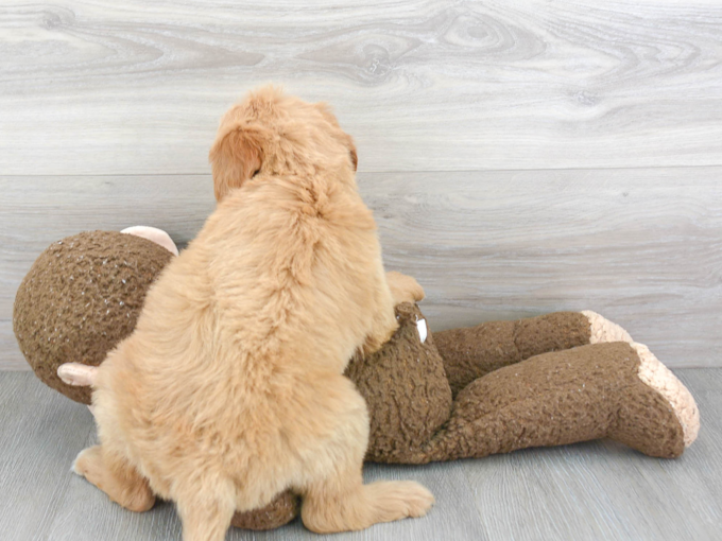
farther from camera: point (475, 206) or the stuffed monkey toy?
point (475, 206)
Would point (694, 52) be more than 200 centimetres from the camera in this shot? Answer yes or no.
No
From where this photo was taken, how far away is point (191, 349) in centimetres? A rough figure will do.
77
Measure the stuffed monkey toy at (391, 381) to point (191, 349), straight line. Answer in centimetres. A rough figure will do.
21
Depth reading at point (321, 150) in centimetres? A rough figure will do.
82
